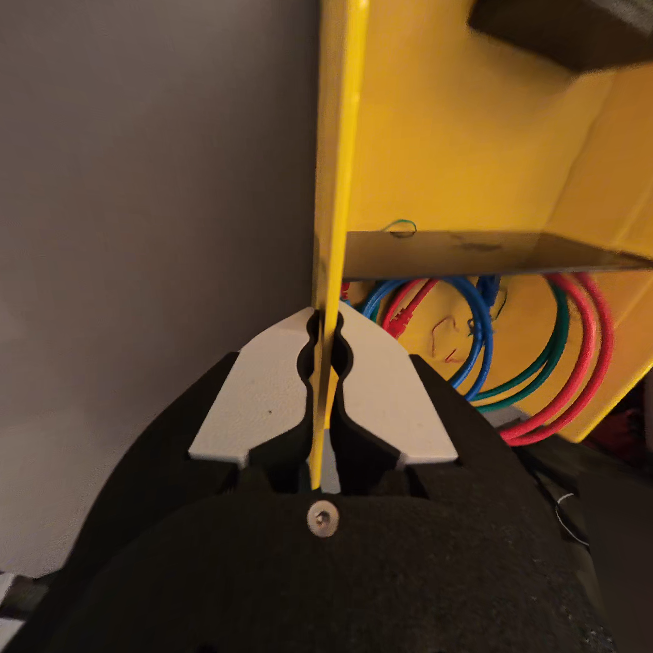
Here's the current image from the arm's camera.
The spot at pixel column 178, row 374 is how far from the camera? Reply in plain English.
22 cm from the camera.

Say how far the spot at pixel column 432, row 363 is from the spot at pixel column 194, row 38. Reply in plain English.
Somewhere around 26 cm.

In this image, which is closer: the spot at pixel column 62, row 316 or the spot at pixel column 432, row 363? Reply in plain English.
the spot at pixel column 62, row 316

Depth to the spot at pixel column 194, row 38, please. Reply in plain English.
Roughly 13 cm.

